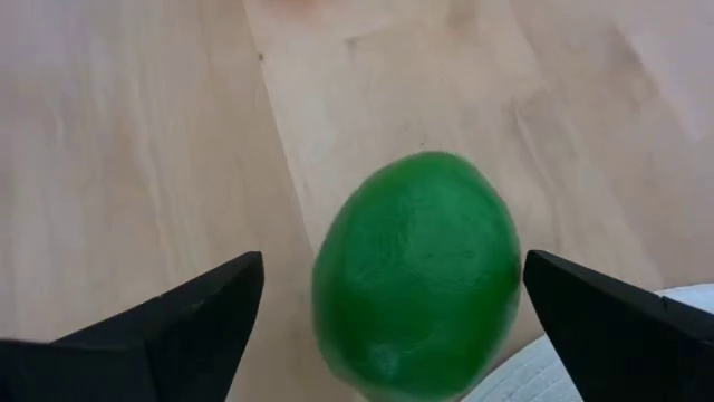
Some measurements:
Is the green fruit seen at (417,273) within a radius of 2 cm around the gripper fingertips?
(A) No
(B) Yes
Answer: B
